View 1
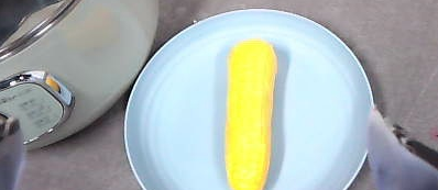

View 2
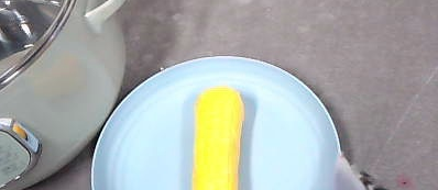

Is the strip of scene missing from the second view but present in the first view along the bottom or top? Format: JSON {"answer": "bottom"}
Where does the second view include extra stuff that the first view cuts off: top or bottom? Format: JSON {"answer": "top"}
